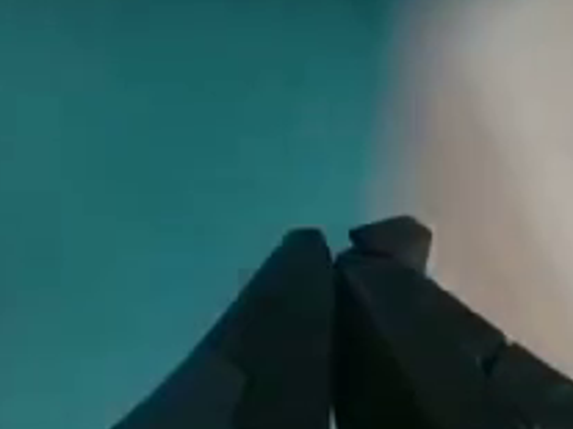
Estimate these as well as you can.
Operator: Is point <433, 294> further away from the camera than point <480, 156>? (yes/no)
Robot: no
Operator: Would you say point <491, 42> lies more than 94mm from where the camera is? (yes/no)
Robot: yes
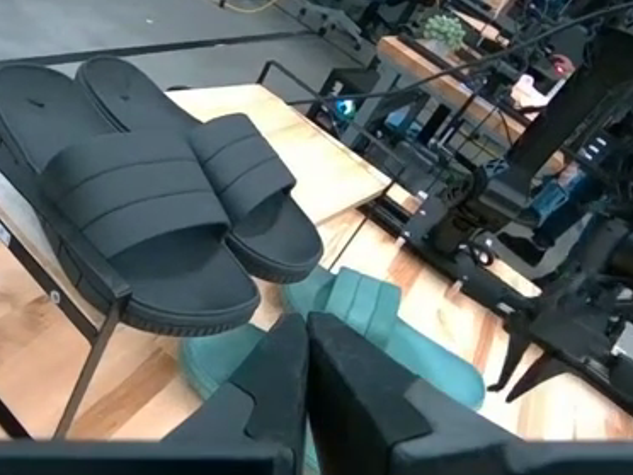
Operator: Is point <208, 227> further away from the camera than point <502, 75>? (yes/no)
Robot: no
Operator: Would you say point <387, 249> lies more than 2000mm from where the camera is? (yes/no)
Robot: no
